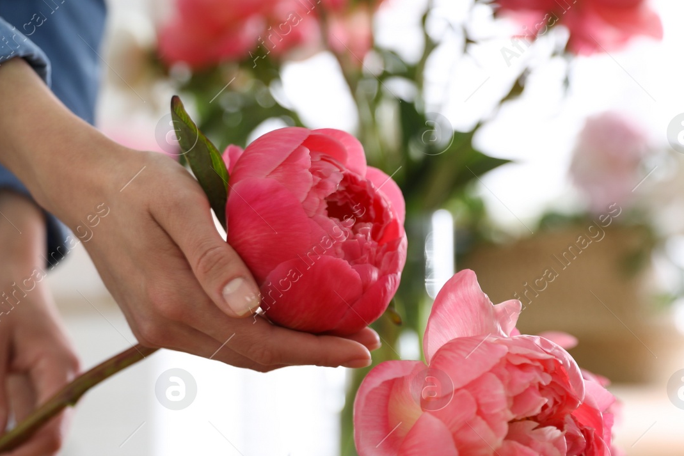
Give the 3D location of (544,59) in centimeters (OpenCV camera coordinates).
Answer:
(15, -13, 58)

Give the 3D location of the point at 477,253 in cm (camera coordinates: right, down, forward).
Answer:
(19, 4, 105)

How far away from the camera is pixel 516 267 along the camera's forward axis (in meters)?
1.02

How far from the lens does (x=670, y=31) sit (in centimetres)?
157

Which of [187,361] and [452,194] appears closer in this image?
[452,194]

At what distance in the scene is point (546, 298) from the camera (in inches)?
41.9

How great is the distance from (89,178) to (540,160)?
1.16 meters

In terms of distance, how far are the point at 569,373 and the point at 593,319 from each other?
2.67ft

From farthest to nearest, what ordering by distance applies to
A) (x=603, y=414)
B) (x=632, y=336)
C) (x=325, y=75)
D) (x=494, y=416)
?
1. (x=325, y=75)
2. (x=632, y=336)
3. (x=603, y=414)
4. (x=494, y=416)

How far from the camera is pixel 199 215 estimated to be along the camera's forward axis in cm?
28

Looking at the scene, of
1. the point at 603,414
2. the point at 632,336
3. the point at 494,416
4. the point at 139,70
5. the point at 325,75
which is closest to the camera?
the point at 494,416

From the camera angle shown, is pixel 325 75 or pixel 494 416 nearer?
pixel 494 416

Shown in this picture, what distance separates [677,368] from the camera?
1.11m

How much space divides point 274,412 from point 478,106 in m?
1.14

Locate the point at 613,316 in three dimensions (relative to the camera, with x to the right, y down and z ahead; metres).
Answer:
(0.38, 0.13, 1.06)

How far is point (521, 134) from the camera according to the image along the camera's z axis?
143 centimetres

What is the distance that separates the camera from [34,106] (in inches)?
12.9

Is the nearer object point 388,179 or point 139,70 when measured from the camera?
point 388,179

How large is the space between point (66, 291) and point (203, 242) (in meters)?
1.93

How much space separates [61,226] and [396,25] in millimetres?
419

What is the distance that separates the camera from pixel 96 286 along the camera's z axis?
6.54 ft

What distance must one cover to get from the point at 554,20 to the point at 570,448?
373 mm

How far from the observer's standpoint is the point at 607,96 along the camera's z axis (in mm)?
1712
